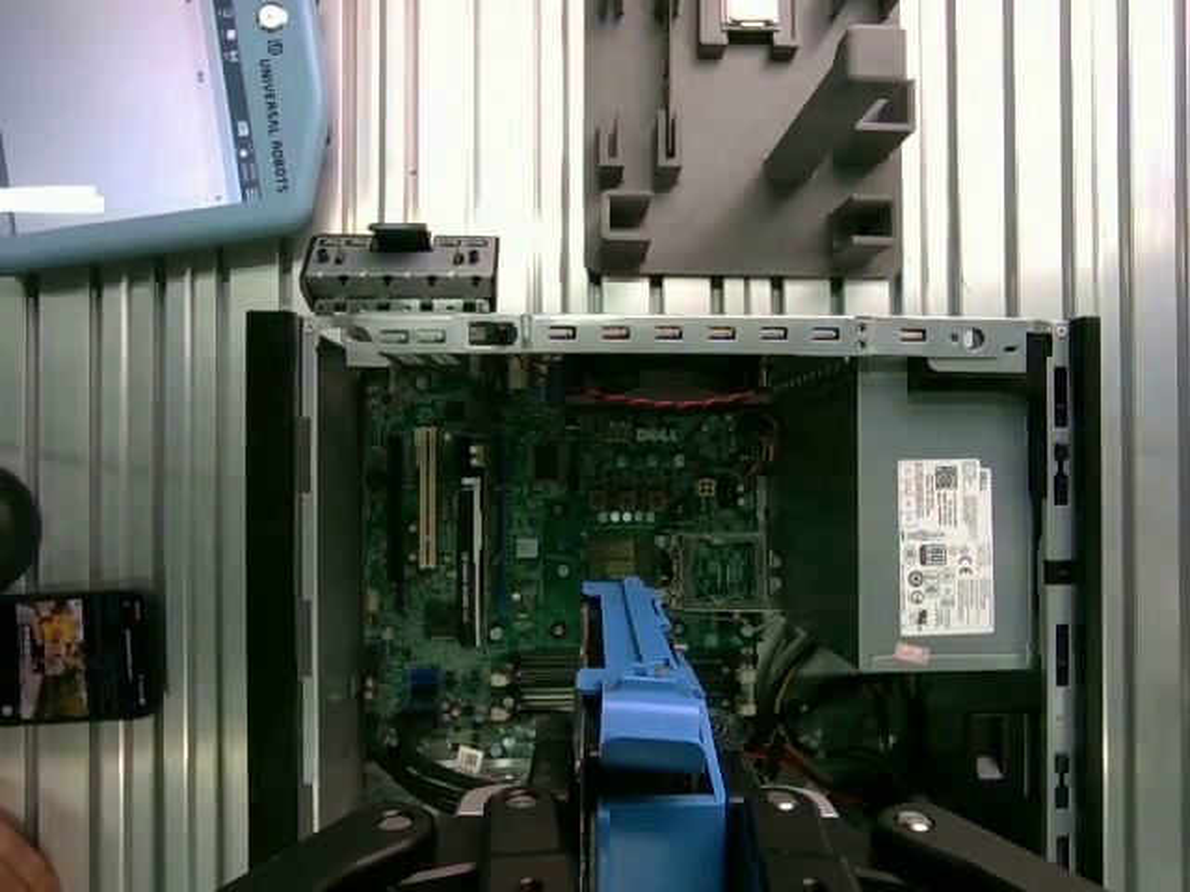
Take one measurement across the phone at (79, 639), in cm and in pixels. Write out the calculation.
Physical size ~ 7.8 cm
Endpoints: (77, 593), (83, 720)
Size in pixels = sqrt((83 - 77)**2 + (720 - 593)**2) = 127 px
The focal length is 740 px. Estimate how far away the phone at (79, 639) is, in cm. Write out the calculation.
Distance from the camera = focal length * physical size / size in pixels = 740 * 7.8 / 127 = 45.4 cm
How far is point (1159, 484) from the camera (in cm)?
48.8
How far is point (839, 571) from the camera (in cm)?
34.5
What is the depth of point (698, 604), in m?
0.457
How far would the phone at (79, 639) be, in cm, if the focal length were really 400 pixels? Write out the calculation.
Distance from the camera = focal length * physical size / size in pixels = 400 * 7.8 / 127 = 24.6 cm
